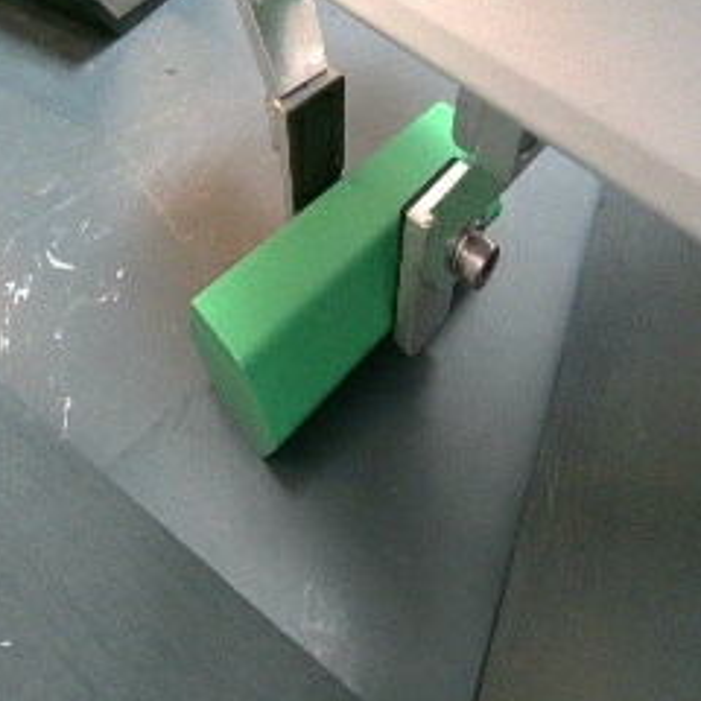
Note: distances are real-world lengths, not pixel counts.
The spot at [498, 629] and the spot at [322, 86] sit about 122 millimeters from each other.
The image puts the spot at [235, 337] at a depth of 117 millimeters.
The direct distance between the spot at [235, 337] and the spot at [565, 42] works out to 85 millimeters.
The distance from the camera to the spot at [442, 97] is 222 millimeters.
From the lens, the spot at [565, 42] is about 64 millimeters away.
